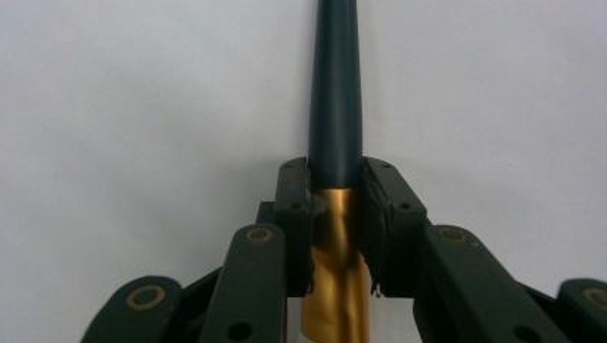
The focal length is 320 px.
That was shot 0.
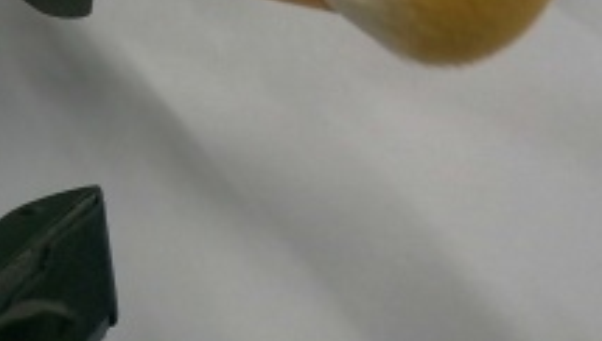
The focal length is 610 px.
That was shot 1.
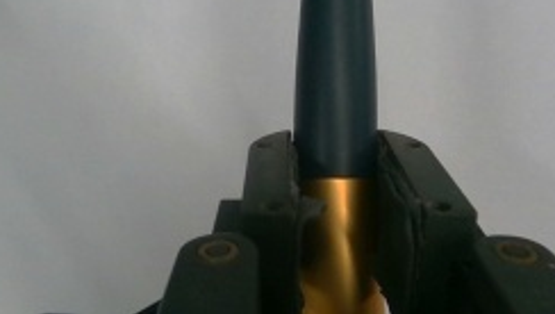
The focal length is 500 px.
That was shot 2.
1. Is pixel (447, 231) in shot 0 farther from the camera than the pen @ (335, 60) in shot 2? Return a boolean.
False
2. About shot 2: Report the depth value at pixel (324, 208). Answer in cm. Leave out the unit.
9
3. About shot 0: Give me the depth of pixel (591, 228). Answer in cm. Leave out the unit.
11
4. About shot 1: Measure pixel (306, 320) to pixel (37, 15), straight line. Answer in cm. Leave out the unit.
19
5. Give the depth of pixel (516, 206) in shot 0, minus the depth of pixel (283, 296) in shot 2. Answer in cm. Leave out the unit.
3
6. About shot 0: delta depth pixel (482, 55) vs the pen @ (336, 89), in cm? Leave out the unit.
2
